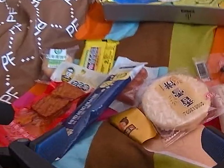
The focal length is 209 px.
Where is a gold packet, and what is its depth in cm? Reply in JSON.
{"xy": [134, 126], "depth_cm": 20.6}
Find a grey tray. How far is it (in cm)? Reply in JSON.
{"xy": [191, 14], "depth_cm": 33.5}
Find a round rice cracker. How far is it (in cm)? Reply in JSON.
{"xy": [176, 102], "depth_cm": 20.7}
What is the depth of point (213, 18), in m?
0.326
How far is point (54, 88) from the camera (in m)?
0.268
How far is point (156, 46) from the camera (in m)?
0.331
